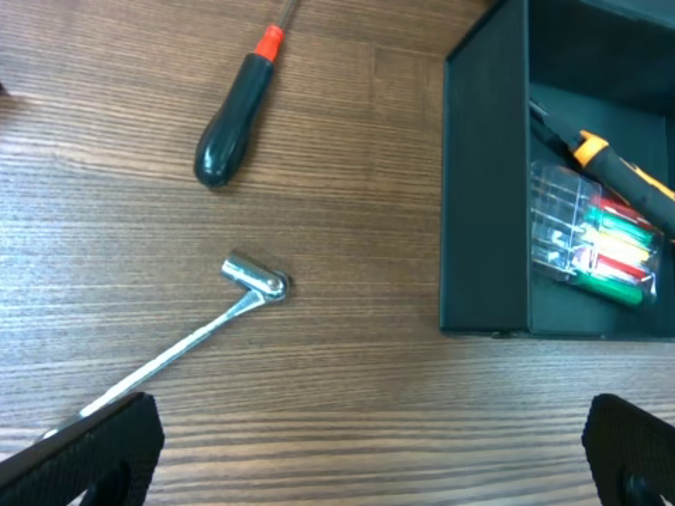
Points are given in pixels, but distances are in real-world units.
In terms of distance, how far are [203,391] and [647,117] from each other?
36.9 cm

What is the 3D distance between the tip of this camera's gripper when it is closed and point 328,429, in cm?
16.3

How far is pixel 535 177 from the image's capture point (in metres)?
0.287

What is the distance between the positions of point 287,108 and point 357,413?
176mm

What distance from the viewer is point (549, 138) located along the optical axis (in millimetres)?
307

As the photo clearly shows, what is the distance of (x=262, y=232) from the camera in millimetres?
251

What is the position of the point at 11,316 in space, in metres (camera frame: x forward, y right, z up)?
(0.218, -0.147, -0.029)

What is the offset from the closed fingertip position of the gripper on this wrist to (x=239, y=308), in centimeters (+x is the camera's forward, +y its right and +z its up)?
(13.8, -5.6, 0.6)

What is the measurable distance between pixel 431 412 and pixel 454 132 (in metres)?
0.169

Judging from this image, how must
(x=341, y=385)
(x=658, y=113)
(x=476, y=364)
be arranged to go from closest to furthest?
(x=341, y=385)
(x=476, y=364)
(x=658, y=113)

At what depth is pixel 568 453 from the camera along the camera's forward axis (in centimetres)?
27.9

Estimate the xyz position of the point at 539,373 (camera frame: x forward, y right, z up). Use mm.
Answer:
(282, 130, -77)

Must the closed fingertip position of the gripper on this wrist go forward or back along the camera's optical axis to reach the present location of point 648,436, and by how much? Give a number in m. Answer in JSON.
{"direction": "back", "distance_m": 0.024}

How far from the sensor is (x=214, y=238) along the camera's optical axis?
24.5 cm

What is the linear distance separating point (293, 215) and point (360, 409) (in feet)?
0.372

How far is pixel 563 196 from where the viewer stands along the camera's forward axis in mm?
285

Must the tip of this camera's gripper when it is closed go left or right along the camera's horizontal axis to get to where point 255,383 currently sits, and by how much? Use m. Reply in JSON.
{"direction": "left", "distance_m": 0.049}

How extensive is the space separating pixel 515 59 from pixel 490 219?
8.1 cm

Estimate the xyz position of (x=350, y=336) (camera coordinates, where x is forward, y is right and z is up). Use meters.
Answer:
(0.256, 0.008, -0.047)

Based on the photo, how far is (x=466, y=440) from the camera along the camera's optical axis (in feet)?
0.864

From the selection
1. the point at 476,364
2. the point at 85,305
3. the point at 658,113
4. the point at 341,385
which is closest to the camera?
the point at 85,305

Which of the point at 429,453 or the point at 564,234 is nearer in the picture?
the point at 429,453

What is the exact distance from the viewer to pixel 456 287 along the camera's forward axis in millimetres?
261

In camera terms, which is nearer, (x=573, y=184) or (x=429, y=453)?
(x=429, y=453)

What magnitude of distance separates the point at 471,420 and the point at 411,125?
18.4cm

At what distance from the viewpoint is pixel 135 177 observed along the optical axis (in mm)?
240

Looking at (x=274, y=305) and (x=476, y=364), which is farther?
(x=476, y=364)
